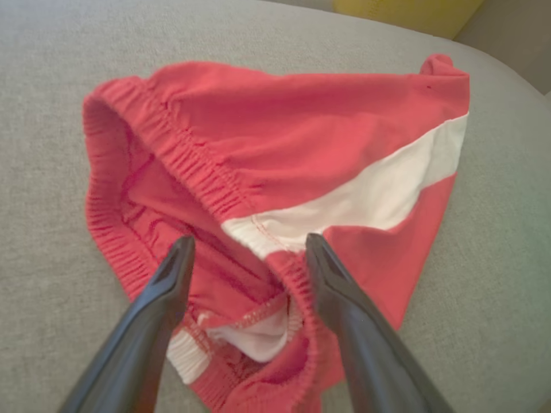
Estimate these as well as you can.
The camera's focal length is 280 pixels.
I'm wondering how far the spot at pixel column 310, row 284 is from the spot at pixel column 287, row 277. Give it in cm. Reply in plain English. distance from the spot at pixel column 287, row 277 to the spot at pixel column 310, row 284 is roughly 0.8cm
Where along the depth axis is the spot at pixel column 419, row 136, counting from the camera? Give it in cm. Reply in plain English. The estimated depth of the spot at pixel column 419, row 136 from the camera is 18.7cm.
What depth does the camera see the spot at pixel column 310, row 284 at? Give it in cm. Reply in plain English. The spot at pixel column 310, row 284 appears at a camera distance of 9.7cm.
Where along the depth axis is the spot at pixel column 212, row 118, counting from the camera? Give it in cm. Reply in plain English. The range from the camera to the spot at pixel column 212, row 118 is 12.2cm.
Estimate the distance between the camera and the spot at pixel column 10, row 100. Give it in cm. Reply in plain English. The depth of the spot at pixel column 10, row 100 is 14.6cm.
How far from the camera would you say the spot at pixel column 287, row 277 is? Give it in cm. Reply in plain English. The camera is separated from the spot at pixel column 287, row 277 by 9.9cm.
Compute the depth of the spot at pixel column 208, row 229 in camera coordinates. Give it in cm. Reply in plain English. In this image, the depth of the spot at pixel column 208, row 229 is roughly 11.7cm.
So how far away from us is the spot at pixel column 113, row 164 in this picture? Give it in cm. Reply in plain English. The spot at pixel column 113, row 164 lies at roughly 11.6cm from the camera.
